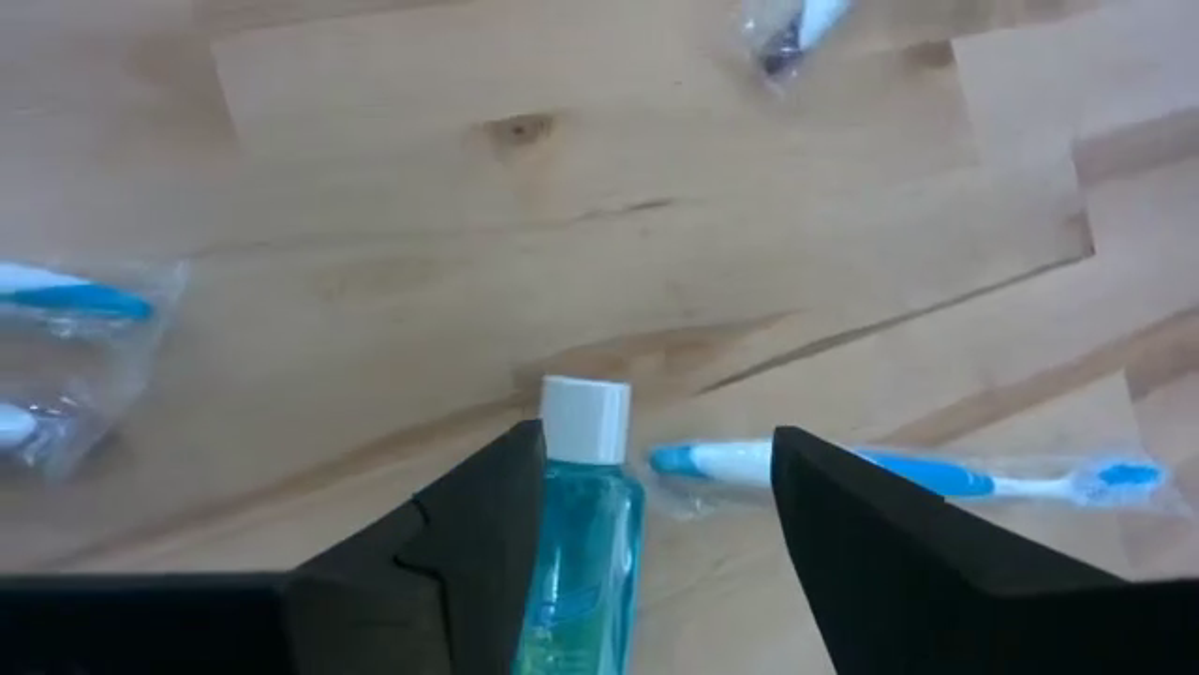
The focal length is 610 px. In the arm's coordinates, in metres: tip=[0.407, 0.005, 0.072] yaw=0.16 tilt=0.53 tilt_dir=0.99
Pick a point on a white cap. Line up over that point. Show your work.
White cap: at (585, 420)
Where the gripper would land: (583, 427)
Error right in the image ≈ 0.001 m
Error up in the image ≈ 0.001 m
Image right, in the arm's axes = (cos(yaw), sin(yaw)) = (cos(0.16), sin(0.16)) = (0.987, 0.159)
Image up, in the arm's axes = (-sin(yaw), cos(yaw)) = (-0.159, 0.987)
Move = error right × image right + error up × image up = 0.001 × (0.987, 0.159) + 0.001 × (-0.159, 0.987) = (0.001, 0.001) m
New position = tip + move = (0.407, 0.005) + (0.001, 0.001) = (0.408, 0.006) m
Length of the move = √(0.001² + 0.001²) = 0.001 m
Lined up to begin with (within 0.02 m)? 0.001 < 0.02, so yes
